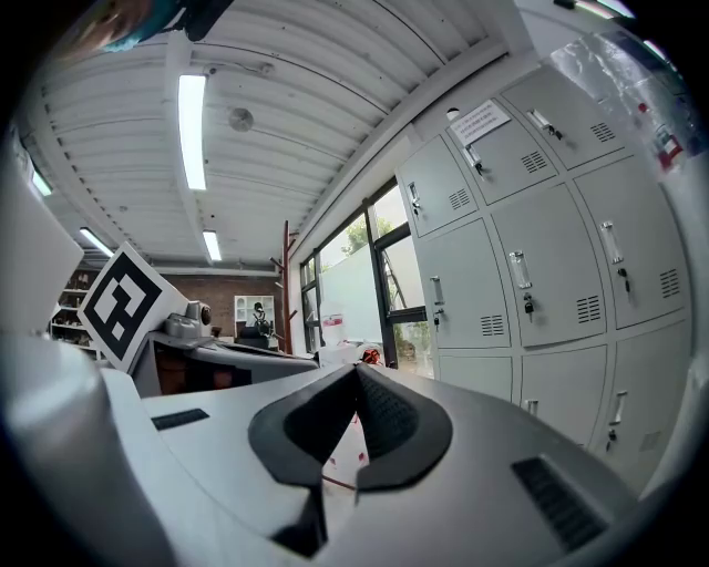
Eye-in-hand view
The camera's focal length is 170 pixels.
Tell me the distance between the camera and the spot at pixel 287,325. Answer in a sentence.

The photo places the spot at pixel 287,325 at a depth of 2.7 ft.

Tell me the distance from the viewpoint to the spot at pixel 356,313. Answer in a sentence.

The camera depth at the spot at pixel 356,313 is 7.5 ft.

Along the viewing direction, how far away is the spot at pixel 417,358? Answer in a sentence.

The camera is separated from the spot at pixel 417,358 by 5.4 ft.

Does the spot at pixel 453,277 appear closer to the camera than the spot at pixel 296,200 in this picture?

yes

